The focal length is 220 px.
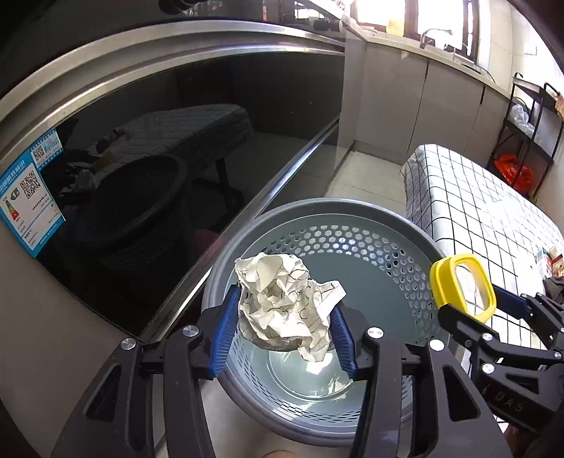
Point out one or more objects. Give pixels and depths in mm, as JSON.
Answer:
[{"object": "crumpled white paper ball", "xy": [285, 302], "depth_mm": 102}, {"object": "round grey perforated plastic basket", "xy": [317, 225], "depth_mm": 281}]

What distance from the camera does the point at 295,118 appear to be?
0.409 m

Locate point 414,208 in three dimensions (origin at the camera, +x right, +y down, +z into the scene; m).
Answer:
(0.283, -0.059, 0.402)

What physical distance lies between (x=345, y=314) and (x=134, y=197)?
201mm

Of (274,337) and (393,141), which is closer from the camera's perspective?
(274,337)

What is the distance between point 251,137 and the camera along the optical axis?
307mm

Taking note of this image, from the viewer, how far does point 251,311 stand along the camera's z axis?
0.104 m

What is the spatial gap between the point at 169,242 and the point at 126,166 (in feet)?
0.361

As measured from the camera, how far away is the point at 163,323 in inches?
9.77

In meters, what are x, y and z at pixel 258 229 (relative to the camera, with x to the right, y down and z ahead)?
(-0.026, -0.008, 0.238)

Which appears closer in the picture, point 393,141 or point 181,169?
point 181,169

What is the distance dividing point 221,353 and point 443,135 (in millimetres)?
1408

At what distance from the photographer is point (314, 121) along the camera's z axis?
517 millimetres

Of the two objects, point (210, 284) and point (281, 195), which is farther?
point (281, 195)

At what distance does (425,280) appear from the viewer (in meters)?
0.220

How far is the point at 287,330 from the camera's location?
0.308 feet

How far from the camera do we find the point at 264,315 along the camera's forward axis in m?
0.099

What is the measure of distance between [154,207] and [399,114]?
4.277 feet
